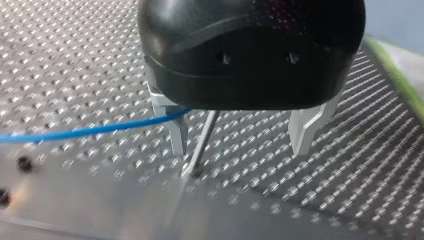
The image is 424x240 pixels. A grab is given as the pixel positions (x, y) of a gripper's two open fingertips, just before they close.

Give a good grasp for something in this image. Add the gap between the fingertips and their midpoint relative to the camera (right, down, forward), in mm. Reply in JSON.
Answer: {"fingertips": [[80, 124], [85, 150]], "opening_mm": 31, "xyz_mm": [-114, 9, 264]}

